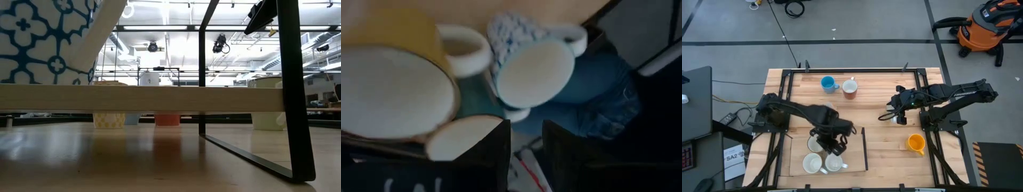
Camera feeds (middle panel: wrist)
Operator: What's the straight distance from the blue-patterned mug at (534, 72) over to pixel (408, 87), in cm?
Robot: I get 11 centimeters.
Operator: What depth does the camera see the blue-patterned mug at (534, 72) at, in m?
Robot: I'd say 0.17 meters.
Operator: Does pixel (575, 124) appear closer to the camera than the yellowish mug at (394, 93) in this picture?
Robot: no
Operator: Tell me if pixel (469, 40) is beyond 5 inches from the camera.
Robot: yes
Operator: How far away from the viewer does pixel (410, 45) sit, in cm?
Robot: Roughly 11 centimeters from the viewpoint.
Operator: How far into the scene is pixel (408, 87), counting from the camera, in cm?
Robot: Around 13 centimeters.
